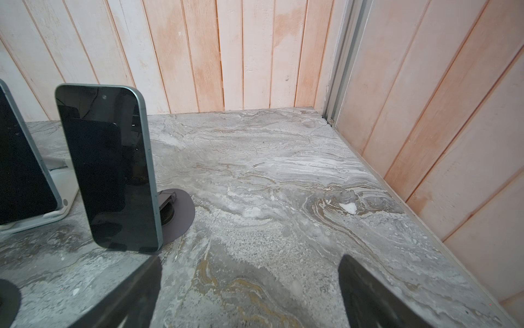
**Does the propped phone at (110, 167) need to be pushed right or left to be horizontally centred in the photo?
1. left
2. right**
2

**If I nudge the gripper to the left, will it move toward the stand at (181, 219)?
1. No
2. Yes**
2

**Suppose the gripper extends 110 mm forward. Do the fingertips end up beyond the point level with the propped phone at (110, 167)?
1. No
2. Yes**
2

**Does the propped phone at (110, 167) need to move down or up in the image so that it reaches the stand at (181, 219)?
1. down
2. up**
1

